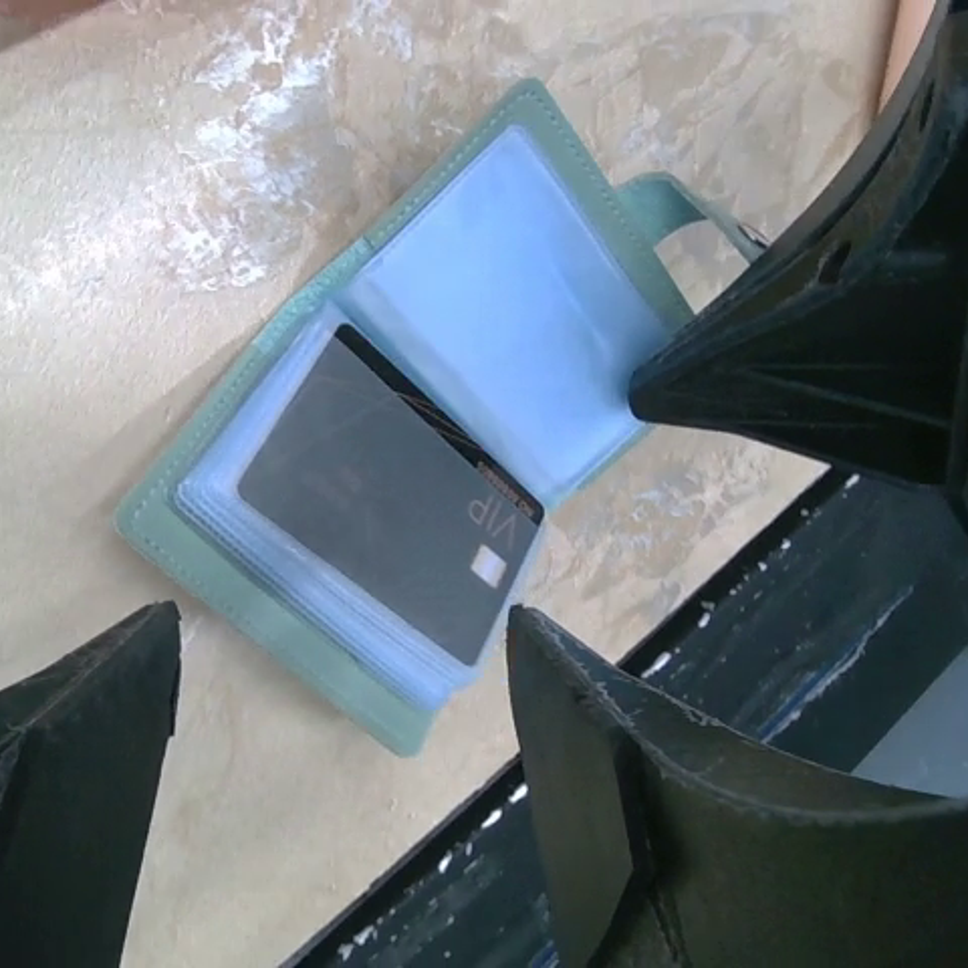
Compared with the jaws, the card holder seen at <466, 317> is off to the right.
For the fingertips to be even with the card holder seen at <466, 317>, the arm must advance 3.7 inches.
